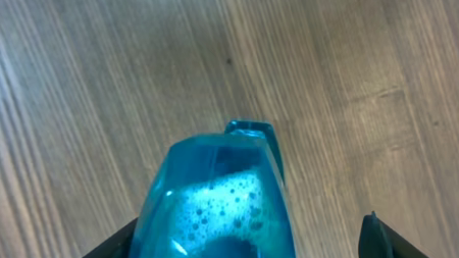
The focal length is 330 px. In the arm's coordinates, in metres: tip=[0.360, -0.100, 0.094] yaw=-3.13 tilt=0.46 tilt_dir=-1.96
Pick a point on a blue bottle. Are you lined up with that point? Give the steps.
Blue bottle: at (212, 252)
Going straight down, the gripper lands at: (221, 169)
Error right in the image: about -0.013 m
Error up in the image: about 0.005 m, ignoring height (the point only appears below the landing spot because of the viewpoint)
Image right, in the arm's axes = (cos(yaw), sin(yaw)) = (cos(-3.13), sin(-3.13)) = (-1.000, -0.012)
Image up, in the arm's axes = (-sin(yaw), cos(yaw)) = (0.012, -1.000)
Move = error right * image right + error up * image up = -0.013 * (-1.000, -0.012) + 0.005 * (0.012, -1.000) = (0.013, -0.005) m
Target = tip + move = (0.360, -0.100) + (0.013, -0.005) = (0.373, -0.105) m
Length of the move = sqrt(0.013^2 + (-0.005)^2) = 0.014 m
Lined up (within 0.02 m)? 0.014 < 0.02, so yes
